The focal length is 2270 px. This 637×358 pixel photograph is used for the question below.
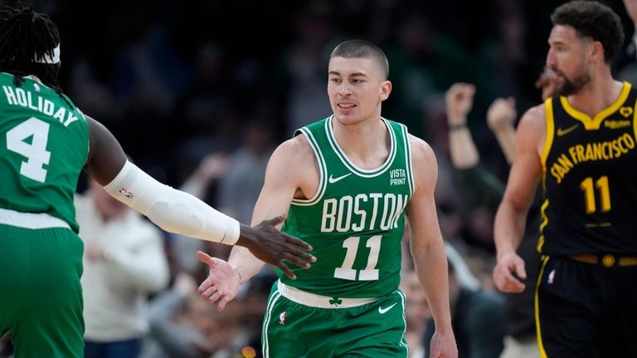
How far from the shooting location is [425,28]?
1127 inches

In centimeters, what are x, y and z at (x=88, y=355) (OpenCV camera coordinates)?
(-218, 167, 2148)

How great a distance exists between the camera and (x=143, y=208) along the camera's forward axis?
11.5 m

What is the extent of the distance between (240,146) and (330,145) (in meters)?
16.4

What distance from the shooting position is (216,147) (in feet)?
98.0

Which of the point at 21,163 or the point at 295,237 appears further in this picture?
the point at 295,237

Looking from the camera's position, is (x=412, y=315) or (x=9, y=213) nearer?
(x=9, y=213)

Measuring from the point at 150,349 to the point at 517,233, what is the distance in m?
8.86

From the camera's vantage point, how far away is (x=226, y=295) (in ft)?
37.8

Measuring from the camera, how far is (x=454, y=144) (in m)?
18.4

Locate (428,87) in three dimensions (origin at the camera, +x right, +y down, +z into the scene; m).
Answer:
(1.37, -1.14, 28.41)

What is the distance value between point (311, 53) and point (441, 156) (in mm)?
2568

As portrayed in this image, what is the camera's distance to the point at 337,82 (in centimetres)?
1334

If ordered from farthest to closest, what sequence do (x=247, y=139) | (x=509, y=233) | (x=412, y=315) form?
(x=247, y=139) > (x=412, y=315) > (x=509, y=233)

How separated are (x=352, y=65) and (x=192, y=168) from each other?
1613cm

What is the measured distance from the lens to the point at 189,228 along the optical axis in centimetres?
1147

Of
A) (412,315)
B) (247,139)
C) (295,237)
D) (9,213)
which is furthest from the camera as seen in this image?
(247,139)

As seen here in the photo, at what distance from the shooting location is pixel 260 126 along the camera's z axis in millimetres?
27719

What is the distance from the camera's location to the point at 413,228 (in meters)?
13.8

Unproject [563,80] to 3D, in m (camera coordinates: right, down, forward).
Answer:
(1.58, -0.63, 14.66)

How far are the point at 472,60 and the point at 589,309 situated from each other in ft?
48.9

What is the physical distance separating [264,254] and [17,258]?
1.55 meters

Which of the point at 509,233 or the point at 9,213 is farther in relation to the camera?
the point at 509,233
